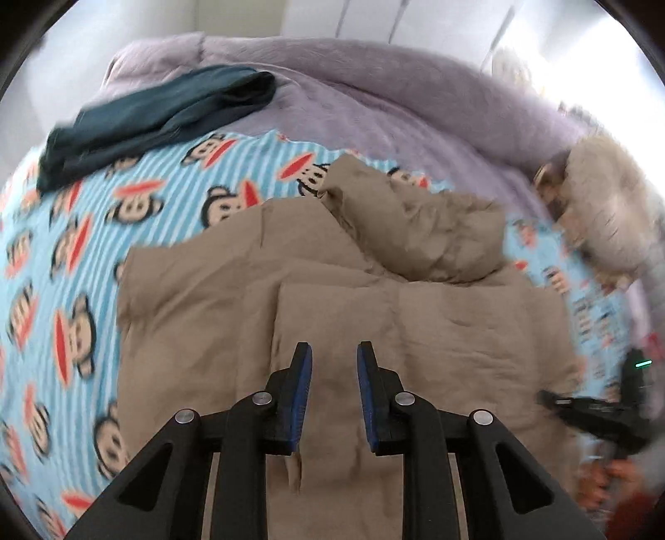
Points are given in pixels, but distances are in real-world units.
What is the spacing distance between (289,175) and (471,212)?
0.753 feet

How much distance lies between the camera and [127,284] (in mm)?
150

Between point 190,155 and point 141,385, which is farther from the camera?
point 190,155

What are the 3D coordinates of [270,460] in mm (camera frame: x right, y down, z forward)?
(-42, 116, 135)

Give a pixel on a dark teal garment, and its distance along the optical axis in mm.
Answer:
[158, 121], 262 mm

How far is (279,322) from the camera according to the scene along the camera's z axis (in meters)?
0.167

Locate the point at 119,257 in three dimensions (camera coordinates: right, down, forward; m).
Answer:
(-0.213, -0.026, 0.188)

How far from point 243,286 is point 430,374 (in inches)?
6.05

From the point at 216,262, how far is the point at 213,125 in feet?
0.913

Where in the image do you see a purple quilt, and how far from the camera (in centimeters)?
(374, 92), 45.8 centimeters

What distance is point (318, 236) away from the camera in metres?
0.215

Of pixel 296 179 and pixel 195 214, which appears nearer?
pixel 195 214

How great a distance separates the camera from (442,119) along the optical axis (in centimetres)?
46.0

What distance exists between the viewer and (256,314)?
16.7 centimetres

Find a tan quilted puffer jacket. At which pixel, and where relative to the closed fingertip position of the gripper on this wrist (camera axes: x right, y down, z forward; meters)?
(333, 291), offset (-0.001, -0.029, 0.060)

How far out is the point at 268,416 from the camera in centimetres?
7.1

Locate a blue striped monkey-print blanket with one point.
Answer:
[62, 249]

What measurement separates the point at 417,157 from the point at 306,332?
0.381m

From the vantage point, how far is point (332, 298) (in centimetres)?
18.7

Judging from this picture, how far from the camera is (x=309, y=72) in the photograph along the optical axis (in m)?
0.437

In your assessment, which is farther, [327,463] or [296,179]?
[296,179]
